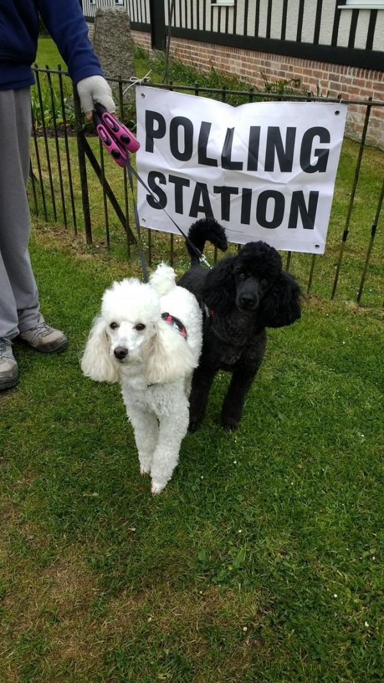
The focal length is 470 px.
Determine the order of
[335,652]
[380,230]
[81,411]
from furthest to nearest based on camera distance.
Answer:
[380,230] > [81,411] > [335,652]

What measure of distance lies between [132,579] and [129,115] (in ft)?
26.2

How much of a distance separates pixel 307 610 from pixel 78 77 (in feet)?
9.81

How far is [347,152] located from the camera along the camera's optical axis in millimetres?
7793

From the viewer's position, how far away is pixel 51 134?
788 cm

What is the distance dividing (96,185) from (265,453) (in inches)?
202

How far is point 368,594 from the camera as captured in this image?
2072 mm

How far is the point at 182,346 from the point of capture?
82.1 inches

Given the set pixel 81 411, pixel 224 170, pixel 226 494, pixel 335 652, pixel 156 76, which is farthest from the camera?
pixel 156 76

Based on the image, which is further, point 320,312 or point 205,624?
point 320,312

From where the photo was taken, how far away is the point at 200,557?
2195mm

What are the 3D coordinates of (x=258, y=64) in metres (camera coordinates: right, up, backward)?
(1.43, 5.92, -10.06)

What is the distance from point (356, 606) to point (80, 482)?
1.46 meters

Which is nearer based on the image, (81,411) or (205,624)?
(205,624)

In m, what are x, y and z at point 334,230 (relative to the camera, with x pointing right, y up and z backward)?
(1.67, 1.30, -5.52)

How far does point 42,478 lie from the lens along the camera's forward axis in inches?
101

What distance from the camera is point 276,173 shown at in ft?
11.6

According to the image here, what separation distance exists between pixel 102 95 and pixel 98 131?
0.68 feet

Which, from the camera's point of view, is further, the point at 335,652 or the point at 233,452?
the point at 233,452

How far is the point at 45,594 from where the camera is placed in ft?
6.75

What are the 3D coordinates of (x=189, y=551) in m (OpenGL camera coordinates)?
(-0.01, -0.99, -2.23)

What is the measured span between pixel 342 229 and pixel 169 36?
3.20 metres

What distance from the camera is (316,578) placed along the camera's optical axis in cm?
214
